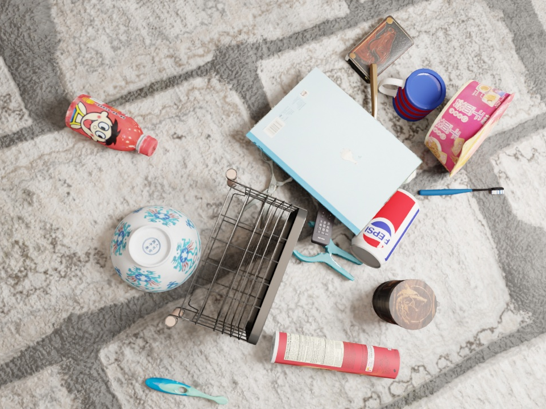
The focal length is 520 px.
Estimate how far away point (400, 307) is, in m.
0.84
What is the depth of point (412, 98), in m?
0.91
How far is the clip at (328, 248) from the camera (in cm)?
90.9
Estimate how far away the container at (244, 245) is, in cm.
80.1
